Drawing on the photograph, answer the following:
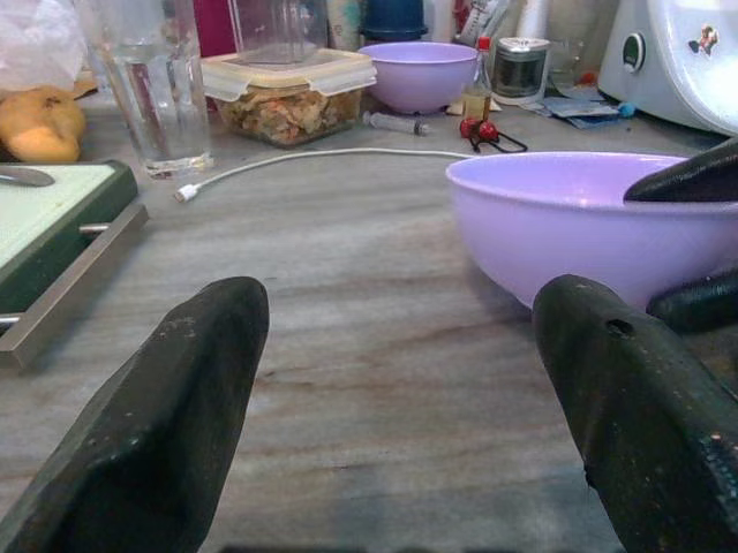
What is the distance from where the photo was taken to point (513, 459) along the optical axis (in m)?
0.157

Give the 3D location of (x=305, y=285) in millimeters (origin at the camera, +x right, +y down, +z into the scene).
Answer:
(-36, 5, 242)

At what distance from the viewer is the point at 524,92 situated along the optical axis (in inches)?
21.06

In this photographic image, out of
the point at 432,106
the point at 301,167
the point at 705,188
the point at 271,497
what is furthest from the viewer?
the point at 432,106

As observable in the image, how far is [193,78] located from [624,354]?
1.189ft

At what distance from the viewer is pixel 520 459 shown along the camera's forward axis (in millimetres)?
157

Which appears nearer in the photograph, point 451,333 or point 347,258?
point 451,333

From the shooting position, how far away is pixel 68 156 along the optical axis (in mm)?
359

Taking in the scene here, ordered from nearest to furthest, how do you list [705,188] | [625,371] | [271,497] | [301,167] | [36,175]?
[625,371] → [271,497] → [705,188] → [36,175] → [301,167]

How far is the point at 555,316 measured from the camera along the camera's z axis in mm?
92

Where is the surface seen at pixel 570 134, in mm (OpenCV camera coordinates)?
(191, -139, 453)

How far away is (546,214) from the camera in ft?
0.535

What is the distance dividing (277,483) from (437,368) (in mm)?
77

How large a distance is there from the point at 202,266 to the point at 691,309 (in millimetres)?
225

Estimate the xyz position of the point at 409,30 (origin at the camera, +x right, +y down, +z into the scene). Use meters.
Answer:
(0.043, -0.295, 0.557)

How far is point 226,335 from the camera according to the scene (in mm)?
78

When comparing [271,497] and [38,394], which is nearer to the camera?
[271,497]

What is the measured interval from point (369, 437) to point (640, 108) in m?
0.470

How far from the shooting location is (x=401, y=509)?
143mm

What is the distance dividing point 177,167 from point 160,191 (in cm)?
3.1

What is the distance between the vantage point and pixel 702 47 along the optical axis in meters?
0.398

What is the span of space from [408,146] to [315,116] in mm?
87
